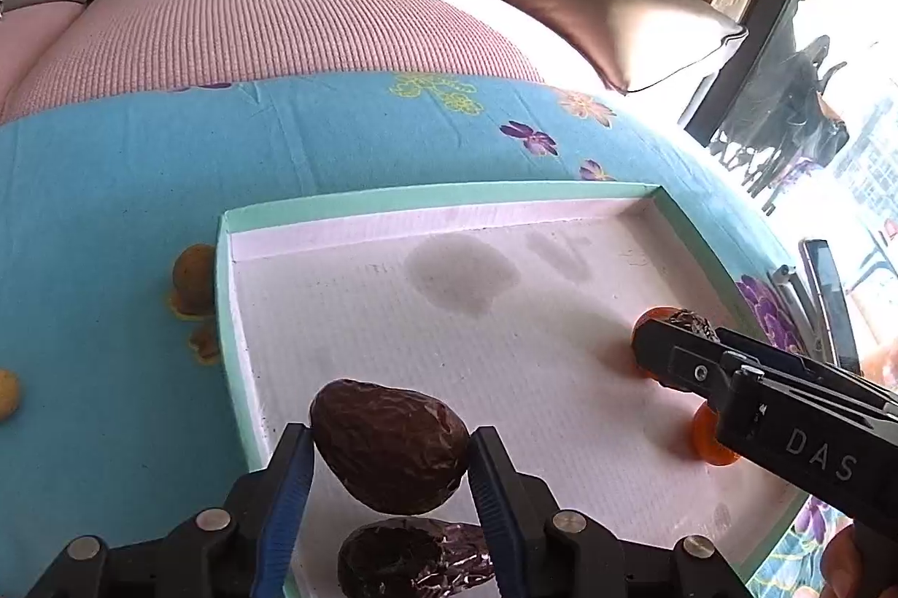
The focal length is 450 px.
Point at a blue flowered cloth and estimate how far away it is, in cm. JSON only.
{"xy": [27, 246], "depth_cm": 18.1}
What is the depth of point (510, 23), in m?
0.48
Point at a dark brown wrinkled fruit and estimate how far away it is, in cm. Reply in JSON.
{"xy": [396, 447], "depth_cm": 10.6}
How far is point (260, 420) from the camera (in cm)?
15.6
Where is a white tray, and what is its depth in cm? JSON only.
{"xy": [497, 299], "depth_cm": 21.3}
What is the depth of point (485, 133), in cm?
30.6
